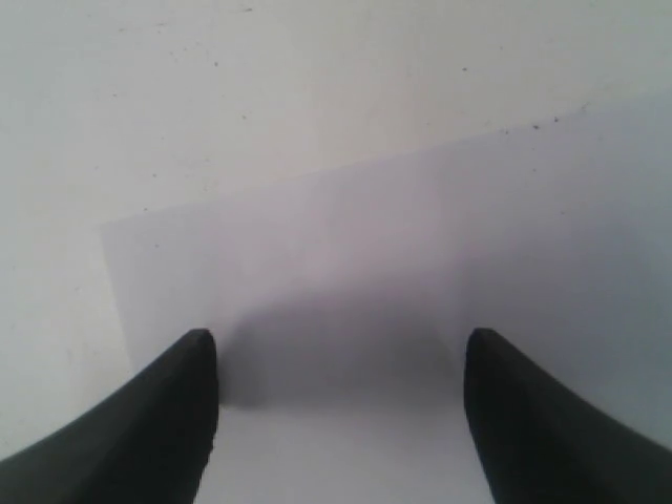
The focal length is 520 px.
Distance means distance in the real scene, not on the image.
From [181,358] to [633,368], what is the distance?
113 mm

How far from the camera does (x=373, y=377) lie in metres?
0.130

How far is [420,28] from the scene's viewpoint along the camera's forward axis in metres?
0.138

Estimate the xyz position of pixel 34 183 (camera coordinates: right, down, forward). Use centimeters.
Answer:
(-7.5, -1.1, 13.0)

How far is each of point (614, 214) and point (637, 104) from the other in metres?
0.031

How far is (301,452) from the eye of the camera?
0.128m

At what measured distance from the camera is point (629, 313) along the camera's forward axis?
0.136 meters

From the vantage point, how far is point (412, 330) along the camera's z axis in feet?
0.432

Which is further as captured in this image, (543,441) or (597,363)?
(597,363)

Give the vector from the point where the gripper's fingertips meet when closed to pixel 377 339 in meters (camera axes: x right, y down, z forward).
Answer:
(0.009, -0.004, 0.011)

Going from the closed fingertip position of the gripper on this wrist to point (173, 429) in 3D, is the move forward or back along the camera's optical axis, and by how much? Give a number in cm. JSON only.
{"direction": "back", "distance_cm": 2.8}

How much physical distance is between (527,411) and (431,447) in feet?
0.167

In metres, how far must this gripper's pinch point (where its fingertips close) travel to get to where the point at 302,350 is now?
0.014

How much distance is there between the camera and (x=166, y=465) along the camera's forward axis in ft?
0.291

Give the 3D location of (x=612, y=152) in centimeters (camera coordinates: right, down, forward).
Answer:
(7.4, -2.0, 13.8)

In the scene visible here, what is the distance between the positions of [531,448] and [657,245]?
3.24 inches

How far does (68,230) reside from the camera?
0.129 meters

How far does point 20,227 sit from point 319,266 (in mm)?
74

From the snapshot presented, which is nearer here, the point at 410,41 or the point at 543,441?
the point at 543,441

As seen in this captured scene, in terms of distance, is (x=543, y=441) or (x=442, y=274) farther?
(x=442, y=274)

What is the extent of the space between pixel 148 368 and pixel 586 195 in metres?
0.114

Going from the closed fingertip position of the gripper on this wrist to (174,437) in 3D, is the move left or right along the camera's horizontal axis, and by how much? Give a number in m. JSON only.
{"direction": "left", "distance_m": 0.030}

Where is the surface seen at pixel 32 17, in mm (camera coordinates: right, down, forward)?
(-77, -54, 133)

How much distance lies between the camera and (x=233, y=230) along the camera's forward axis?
13.1 cm

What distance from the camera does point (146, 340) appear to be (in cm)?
12.8
